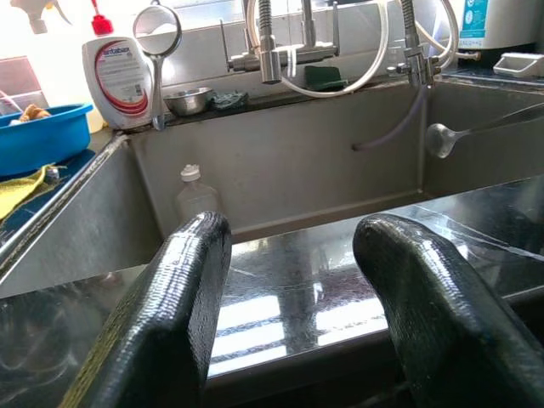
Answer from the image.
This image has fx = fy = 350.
<question>Tell me the distance from the viewpoint to point <211, 195>.</question>
<answer>Around 54.1cm</answer>
<question>What's the distance from my viewpoint to point <422, 51>?</question>
<answer>Around 46.5cm</answer>
<question>Looking at this photo, what's the depth of point <433, 257>?</question>
<answer>Around 6.8cm</answer>
<question>Point <274, 274> or point <351, 370>: which one is farther away from the camera?</question>
<answer>Point <274, 274></answer>
<question>Work out how far point <90, 82> is from the camera's viewpoint.</question>
<answer>Around 50.6cm</answer>
<question>Distance from camera to point <286, 40>: does it exceed 33cm? (yes/no)</question>
<answer>Yes</answer>
